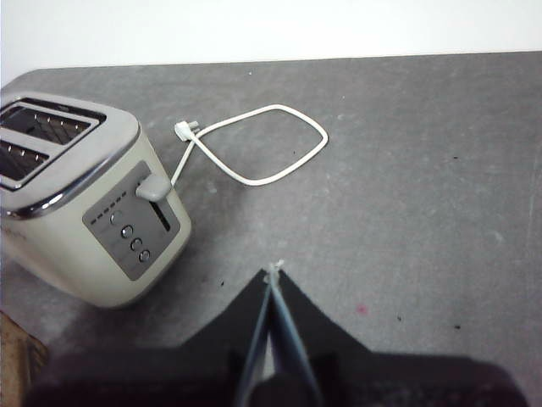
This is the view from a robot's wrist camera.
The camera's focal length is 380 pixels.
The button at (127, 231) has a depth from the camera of thirty-eight centimetres.
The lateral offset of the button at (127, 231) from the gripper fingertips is fifteen centimetres left.
